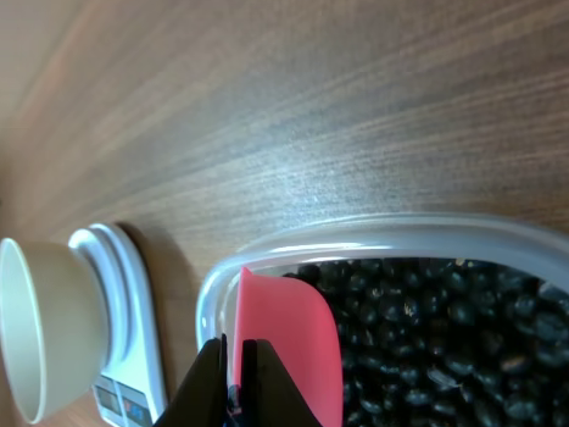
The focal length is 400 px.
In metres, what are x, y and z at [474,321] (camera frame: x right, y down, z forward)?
(0.068, 0.039, 0.151)

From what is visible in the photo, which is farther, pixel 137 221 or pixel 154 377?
pixel 137 221

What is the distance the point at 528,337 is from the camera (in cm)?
13.9

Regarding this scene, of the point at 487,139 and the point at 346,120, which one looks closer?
the point at 487,139

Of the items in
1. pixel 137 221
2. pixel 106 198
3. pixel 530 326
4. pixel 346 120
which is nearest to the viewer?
pixel 530 326

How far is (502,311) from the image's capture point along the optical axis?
0.144m

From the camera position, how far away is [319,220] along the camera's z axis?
223mm

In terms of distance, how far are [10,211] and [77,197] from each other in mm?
417

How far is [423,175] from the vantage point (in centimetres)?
18.3

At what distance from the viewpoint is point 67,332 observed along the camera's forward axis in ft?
0.967

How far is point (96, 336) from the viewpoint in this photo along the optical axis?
0.319m

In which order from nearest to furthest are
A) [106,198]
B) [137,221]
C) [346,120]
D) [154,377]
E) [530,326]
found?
[530,326]
[346,120]
[154,377]
[137,221]
[106,198]

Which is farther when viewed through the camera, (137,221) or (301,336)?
(137,221)

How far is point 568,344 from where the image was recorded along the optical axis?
0.128m

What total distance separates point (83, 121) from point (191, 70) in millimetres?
228

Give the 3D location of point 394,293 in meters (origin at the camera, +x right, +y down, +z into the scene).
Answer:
(0.044, 0.032, 0.166)

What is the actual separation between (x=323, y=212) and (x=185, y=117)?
0.484ft

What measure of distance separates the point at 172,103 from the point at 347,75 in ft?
0.544

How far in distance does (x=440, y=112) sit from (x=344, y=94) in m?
0.050

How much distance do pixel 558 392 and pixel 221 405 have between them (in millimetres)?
116

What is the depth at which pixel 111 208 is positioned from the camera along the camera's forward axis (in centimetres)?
40.8

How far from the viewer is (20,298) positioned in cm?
39.4

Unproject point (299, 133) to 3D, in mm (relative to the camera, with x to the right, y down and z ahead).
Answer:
(8, -46, 228)
